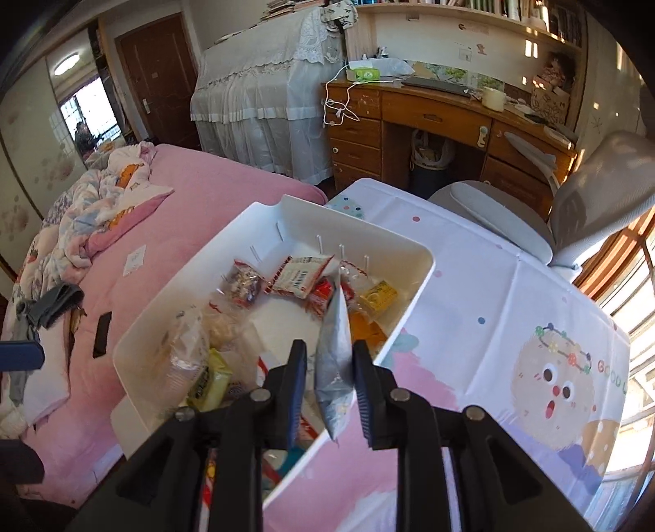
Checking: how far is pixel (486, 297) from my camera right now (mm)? About 290mm.
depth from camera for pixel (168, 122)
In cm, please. 212.9cm from the camera.
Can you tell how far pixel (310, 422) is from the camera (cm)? About 20.3cm from the camera.
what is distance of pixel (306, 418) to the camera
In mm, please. About 204mm from the camera.
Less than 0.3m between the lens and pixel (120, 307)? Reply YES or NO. NO
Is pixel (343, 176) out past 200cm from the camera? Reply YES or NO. NO
